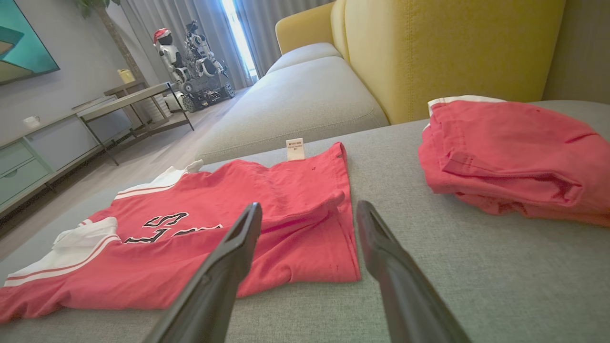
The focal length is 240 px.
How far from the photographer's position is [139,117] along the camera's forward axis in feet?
8.58

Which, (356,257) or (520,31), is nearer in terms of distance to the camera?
(356,257)

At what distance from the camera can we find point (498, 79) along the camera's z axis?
0.46 metres

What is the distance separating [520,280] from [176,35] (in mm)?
4262

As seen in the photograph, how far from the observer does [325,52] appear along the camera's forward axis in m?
1.67

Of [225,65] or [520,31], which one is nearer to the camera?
[520,31]

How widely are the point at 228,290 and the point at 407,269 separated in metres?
0.06

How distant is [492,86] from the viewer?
18.25 inches

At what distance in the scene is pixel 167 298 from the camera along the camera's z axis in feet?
0.65

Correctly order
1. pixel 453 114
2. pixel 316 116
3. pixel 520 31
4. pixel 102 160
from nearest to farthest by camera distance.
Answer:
pixel 453 114, pixel 520 31, pixel 316 116, pixel 102 160

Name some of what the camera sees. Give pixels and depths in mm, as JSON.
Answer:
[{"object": "yellow cushion", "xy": [428, 53], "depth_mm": 443}, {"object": "sideboard", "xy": [53, 142], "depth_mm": 1797}]

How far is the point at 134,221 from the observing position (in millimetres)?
334

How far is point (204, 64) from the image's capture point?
3030mm

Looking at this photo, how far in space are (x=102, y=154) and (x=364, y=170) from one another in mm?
3151

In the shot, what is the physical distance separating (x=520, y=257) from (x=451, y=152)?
0.09 m

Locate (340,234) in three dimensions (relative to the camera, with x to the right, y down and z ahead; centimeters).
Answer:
(3.0, 3.7, 20.0)

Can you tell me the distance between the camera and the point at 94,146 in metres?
2.14

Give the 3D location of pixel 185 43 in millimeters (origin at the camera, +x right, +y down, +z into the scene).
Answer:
(-1690, -2086, 3249)
